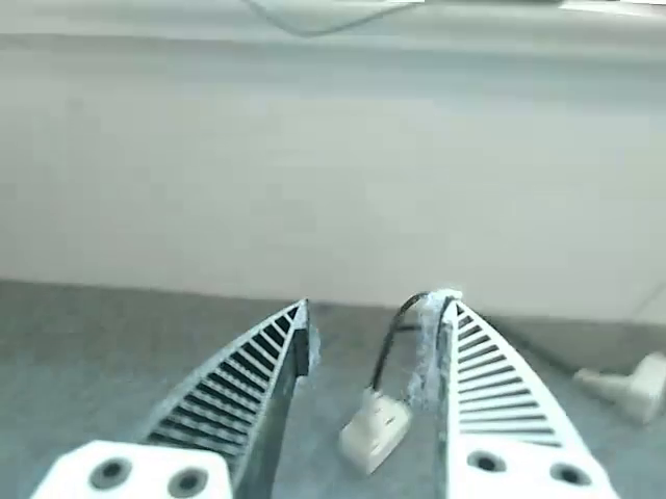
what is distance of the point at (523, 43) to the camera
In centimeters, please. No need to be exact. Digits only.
35
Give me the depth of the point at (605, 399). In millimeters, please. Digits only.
377
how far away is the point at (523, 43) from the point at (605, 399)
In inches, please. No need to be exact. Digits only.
11
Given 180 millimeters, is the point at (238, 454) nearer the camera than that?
yep
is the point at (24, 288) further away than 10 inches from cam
yep
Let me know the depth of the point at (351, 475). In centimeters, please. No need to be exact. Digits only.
31
